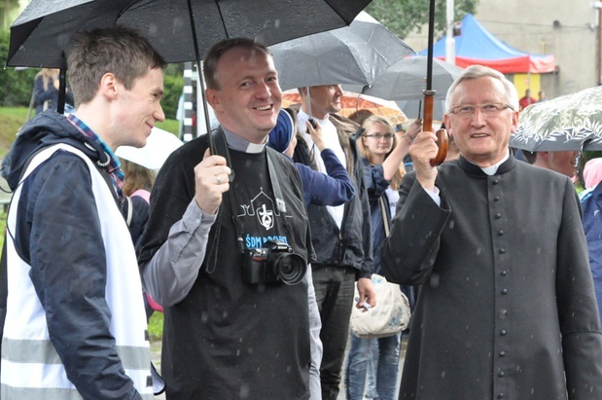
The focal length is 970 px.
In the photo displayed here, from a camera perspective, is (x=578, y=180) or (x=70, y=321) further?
(x=578, y=180)

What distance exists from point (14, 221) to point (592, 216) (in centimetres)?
323

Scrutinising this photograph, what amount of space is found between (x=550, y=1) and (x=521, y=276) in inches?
1418

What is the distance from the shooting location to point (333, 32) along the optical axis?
6303 mm

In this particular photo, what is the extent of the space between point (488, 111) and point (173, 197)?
4.30 feet

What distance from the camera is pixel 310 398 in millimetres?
3952

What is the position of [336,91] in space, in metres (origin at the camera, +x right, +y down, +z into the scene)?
(0.22, -0.67, 6.00)

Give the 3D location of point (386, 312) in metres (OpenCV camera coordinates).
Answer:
(0.60, 0.80, 6.89)

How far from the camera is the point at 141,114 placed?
302 centimetres

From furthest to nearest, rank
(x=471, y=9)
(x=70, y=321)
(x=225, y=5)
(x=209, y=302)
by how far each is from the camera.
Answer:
(x=471, y=9)
(x=225, y=5)
(x=209, y=302)
(x=70, y=321)

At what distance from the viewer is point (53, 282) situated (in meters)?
2.66

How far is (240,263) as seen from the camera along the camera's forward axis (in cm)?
359

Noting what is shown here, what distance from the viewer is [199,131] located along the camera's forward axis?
1029 cm

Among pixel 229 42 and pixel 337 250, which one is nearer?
pixel 229 42

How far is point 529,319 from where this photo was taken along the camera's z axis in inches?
149

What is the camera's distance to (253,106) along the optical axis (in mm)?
3804

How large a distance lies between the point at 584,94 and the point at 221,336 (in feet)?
9.68

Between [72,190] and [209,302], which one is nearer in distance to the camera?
[72,190]

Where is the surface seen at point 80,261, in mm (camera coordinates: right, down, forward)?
(-611, 170, 2691)

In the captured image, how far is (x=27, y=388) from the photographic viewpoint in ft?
8.96

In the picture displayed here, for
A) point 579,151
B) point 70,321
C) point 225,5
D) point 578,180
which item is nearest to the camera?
point 70,321

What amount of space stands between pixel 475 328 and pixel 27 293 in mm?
1801

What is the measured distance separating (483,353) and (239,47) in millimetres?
1537
